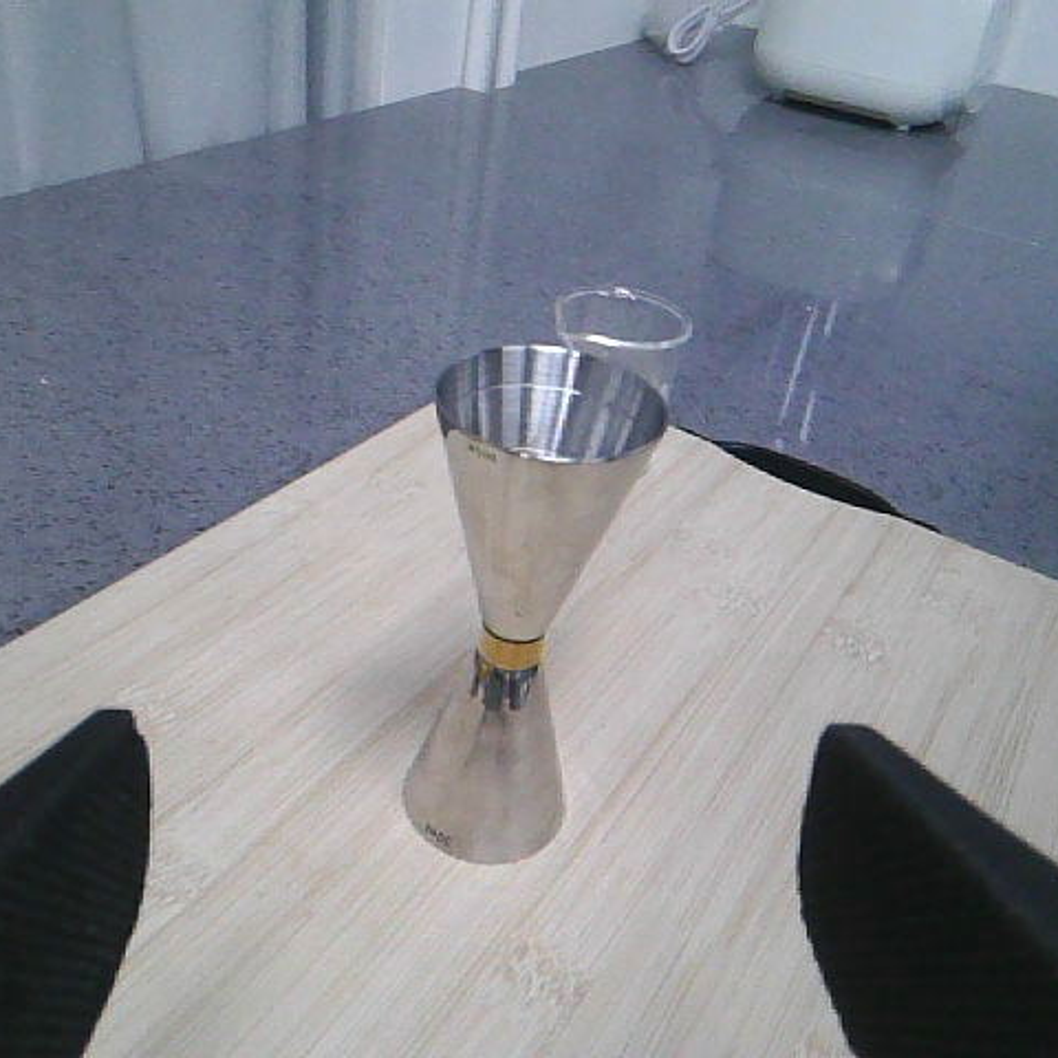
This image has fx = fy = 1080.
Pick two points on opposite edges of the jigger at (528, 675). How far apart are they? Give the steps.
Actual size ~ 12.4 cm
Edge pixels: (513, 860), (555, 348)
Size in the image = sqrt((555 - 513)**2 + (860 - 348)**2) = 514 px
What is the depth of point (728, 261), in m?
0.671
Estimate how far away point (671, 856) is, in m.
0.267
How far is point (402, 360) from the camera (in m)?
0.513
